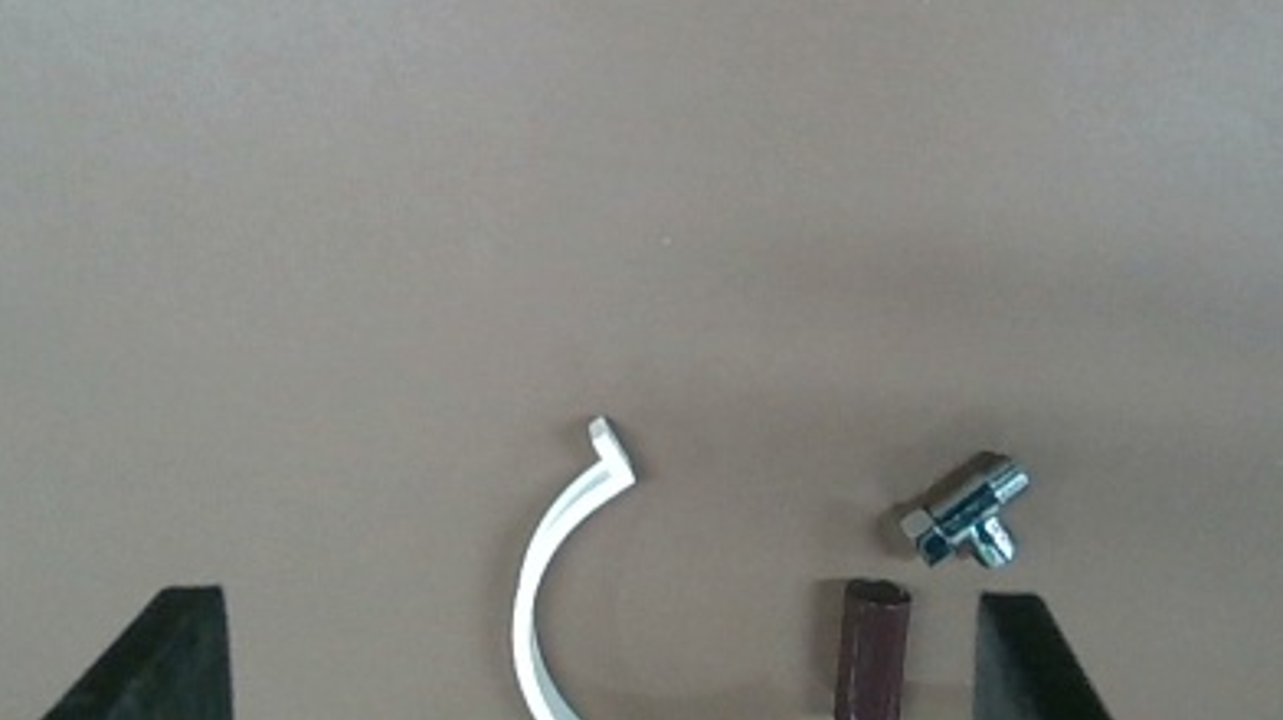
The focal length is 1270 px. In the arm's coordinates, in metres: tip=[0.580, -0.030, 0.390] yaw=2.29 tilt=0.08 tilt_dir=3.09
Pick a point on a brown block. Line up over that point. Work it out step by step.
Brown block: pixel (868, 659)
Where the gripper would land: (610, 299)
Offset right in the image ≈ 0.109 m
Offset up in the image ≈ -0.158 m
Image right, in the arm's axes = (cos(yaw), sin(yaw)) = (cos(2.29), sin(2.29)) = (-0.659, 0.752)
Image up, in the arm's axes = (-sin(yaw), cos(yaw)) = (-0.752, -0.659)
Move = offset right * image right + offset up * image up = 0.109 * (-0.659, 0.752) + (-0.158) * (-0.752, -0.659) = (0.047, 0.186) m
Goal = tip + move = (0.580, -0.030) + (0.047, 0.186) = (0.627, 0.156) m
Length of the move = sqrt(0.047^2 + 0.186^2) = 0.192 m
Lined up already (within 0.02 m)? 0.192 >= 0.02, so no
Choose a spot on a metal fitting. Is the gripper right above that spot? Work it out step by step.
Metal fitting: pixel (973, 508)
Where the gripper would land: (610, 299)
Offset right in the image ≈ 0.157 m
Offset up in the image ≈ -0.095 m
Image right, in the arm's axes = (cos(yaw), sin(yaw)) = (cos(2.29), sin(2.29)) = (-0.659, 0.752)
Image up, in the arm's axes = (-sin(yaw), cos(yaw)) = (-0.752, -0.659)
Move = offset right * image right + offset up * image up = 0.157 * (-0.659, 0.752) + (-0.095) * (-0.752, -0.659) = (-0.032, 0.181) m
Goal = tip + move = (0.580, -0.030) + (-0.032, 0.181) = (0.548, 0.151) m
Length of the move = sqrt((-0.032)^2 + 0.181^2) = 0.184 m
Lined up (within 0.02 m)? 0.184 >= 0.02, so no
